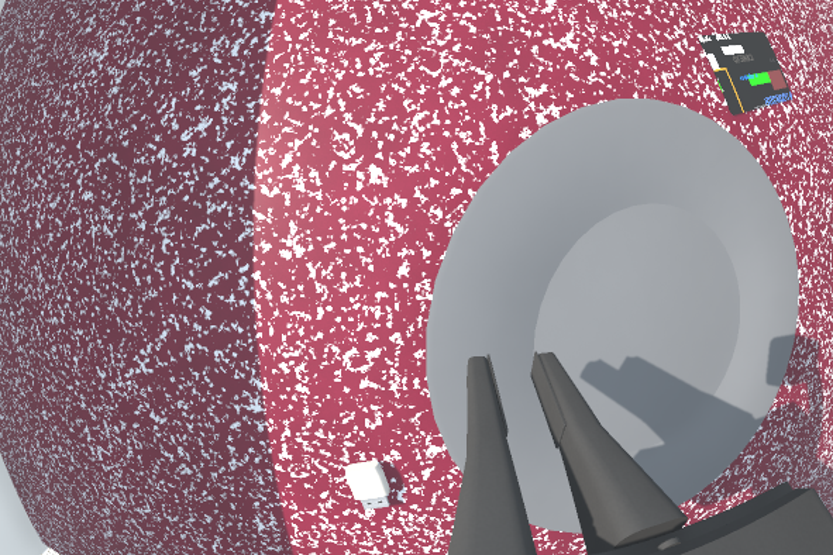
- Is the plate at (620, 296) located at the right of the gripper, in this picture?
- yes
- Teleop check — nudging the hand 60 mm forward, would it still be short of the card?
- yes
- how much do we shift the wrist sideways to center the fingers on the card
(Unit: mm)
- right by 183 mm
- need to line the fingers up with the plug, which way, left or right?
- left
- Determine the left-right offset of the spot at (720, 400) from the fingertips. (Unit: mm)
- right by 153 mm
- how much distance between gripper fingers and the spot at (140, 275)
(Unit: mm)
- approx. 196 mm
